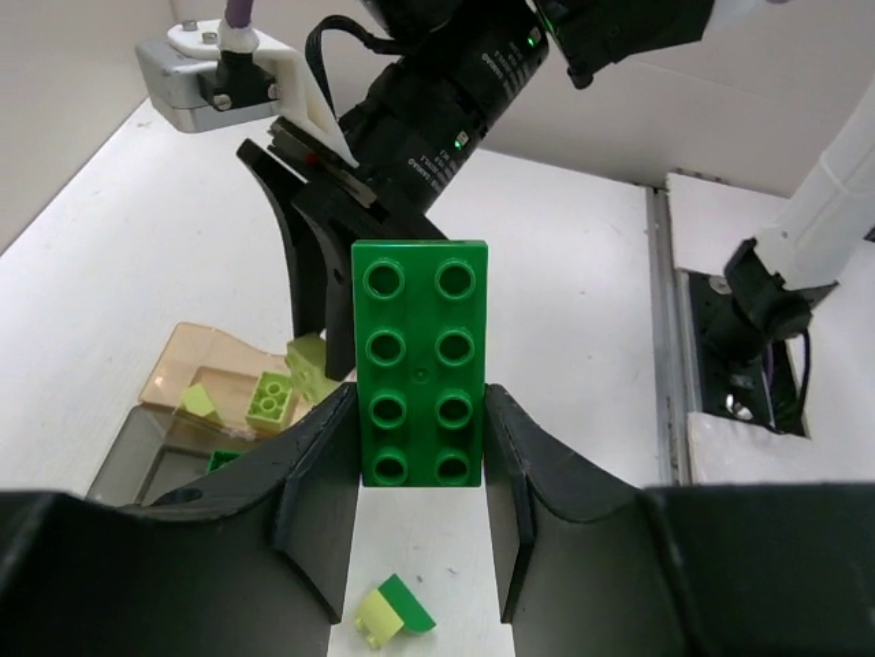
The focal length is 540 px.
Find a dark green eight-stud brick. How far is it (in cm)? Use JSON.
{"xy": [420, 360], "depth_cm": 12.6}
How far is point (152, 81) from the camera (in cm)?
19.0
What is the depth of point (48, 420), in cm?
46.1
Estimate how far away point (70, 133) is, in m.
0.607
